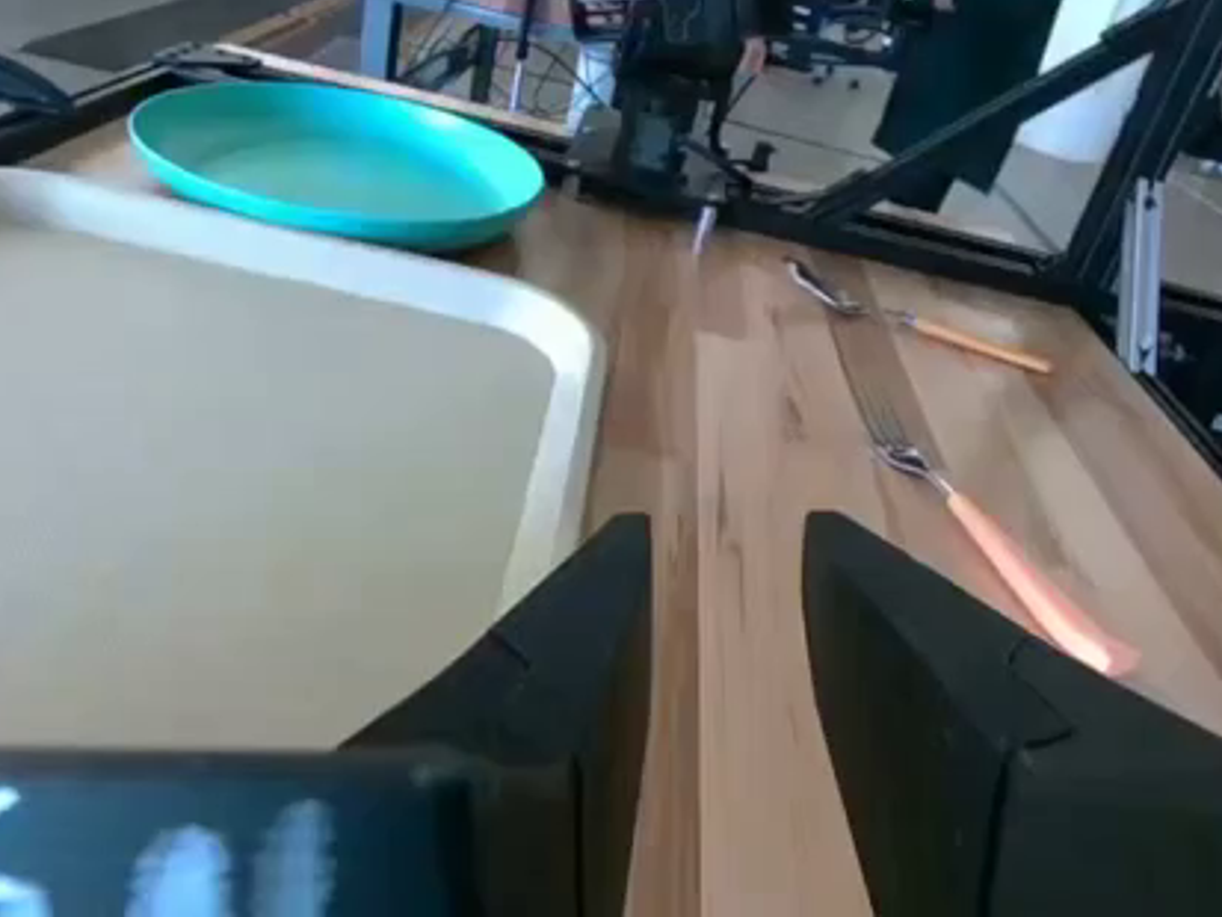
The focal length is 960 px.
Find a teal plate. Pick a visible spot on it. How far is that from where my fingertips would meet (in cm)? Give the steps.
Where the fingertips would meet: pixel (740, 560), depth ~ 11.0 cm
Teal plate: pixel (359, 164), depth ~ 66.2 cm
Ahead = object depth - fingertip depth = 66.2 - 11.0 = 55.2 cm
Right of the fingertips ~ -21.2 cm
Down from the fingertips ~ -17.8 cm
Straight-line distance = sqrt(ahead**2 + right**2 + down**2) = sqrt(55.2**2 + (-21.2)**2 + (-17.8)**2) = 61.8 cm
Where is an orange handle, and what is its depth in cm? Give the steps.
Pixel: (1069, 625)
Edges: (969, 533), (1122, 672)
Apparent span = sqrt((1122 - 969)**2 + (672 - 533)**2) = 207 px
Real span ~ 8.8 cm
Distance = focal length * real span / apparent span = 960 * 8.8 / 207 = 40.8 cm
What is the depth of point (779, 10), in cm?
55.6
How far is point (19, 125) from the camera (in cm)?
56.9
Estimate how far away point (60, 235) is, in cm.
48.3
